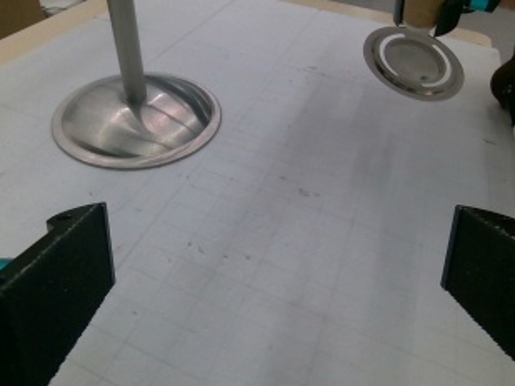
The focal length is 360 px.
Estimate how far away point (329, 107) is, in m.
0.36
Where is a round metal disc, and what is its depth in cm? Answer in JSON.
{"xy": [412, 62], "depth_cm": 25.8}
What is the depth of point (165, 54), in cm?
41.2
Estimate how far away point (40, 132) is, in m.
0.31
